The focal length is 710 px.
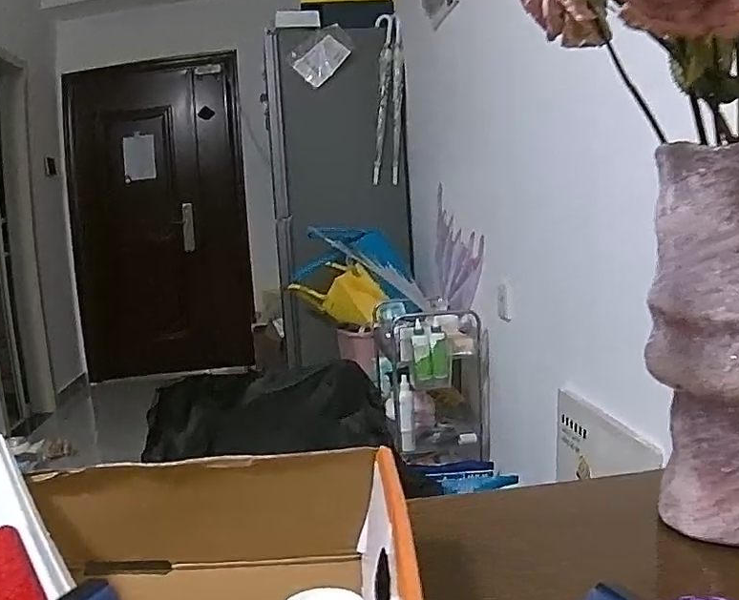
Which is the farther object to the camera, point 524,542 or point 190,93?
point 190,93

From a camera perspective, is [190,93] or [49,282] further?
[190,93]

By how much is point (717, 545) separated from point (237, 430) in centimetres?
112.9

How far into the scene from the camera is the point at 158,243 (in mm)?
4498

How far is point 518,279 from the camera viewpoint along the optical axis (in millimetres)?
1652

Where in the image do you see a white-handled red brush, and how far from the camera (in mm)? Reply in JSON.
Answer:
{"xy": [5, 571], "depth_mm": 278}

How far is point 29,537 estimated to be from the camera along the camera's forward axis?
0.29 m

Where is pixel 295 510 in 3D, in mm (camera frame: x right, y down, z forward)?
(-43, 120, 394)

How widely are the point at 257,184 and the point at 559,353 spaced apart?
3.44 m

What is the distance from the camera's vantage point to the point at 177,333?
457.1 centimetres

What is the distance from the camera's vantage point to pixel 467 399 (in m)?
1.91

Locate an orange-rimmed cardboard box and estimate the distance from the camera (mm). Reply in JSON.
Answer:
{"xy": [401, 546], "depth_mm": 264}

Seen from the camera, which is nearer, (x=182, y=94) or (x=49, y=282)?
(x=49, y=282)

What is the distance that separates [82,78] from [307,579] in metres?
4.65

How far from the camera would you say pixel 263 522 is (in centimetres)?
39.4

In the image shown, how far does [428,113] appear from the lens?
247.8 centimetres

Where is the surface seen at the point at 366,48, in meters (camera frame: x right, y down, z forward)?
(-0.011, -1.062, 2.853)

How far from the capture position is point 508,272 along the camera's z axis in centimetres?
173.3

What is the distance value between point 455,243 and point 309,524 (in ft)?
6.17
